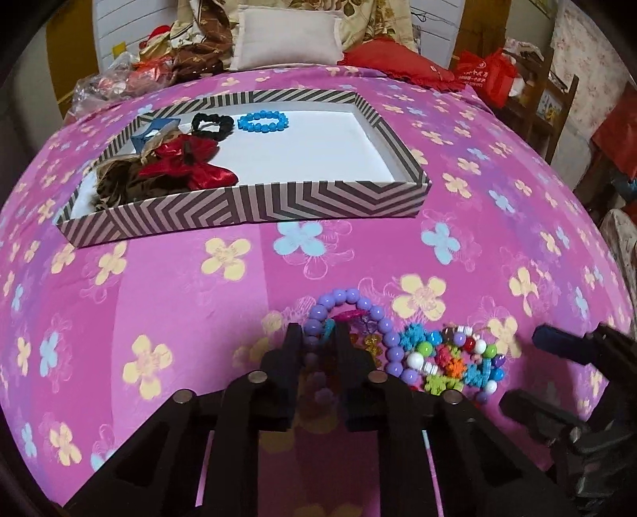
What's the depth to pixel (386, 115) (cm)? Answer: About 32.7 centimetres from the camera.
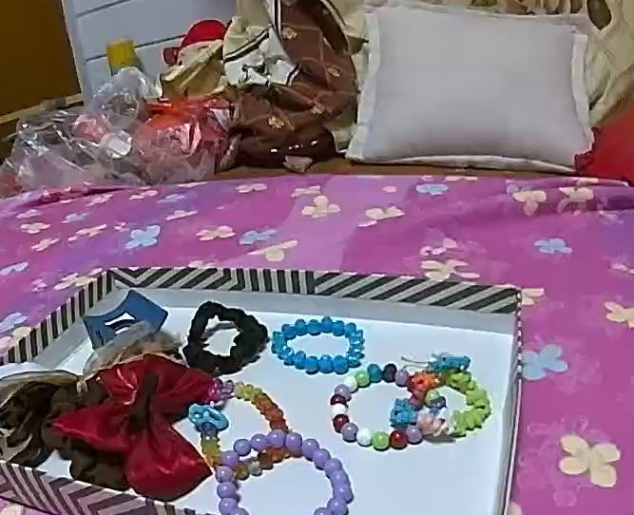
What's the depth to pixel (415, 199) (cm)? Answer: About 64.5 centimetres from the camera.
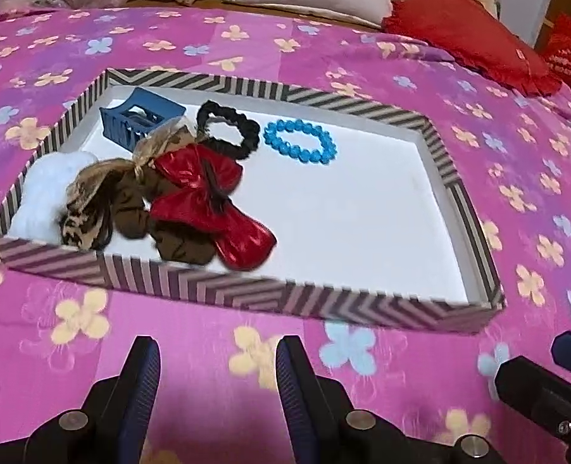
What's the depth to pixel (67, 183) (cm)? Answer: About 21.4 centimetres from the camera.
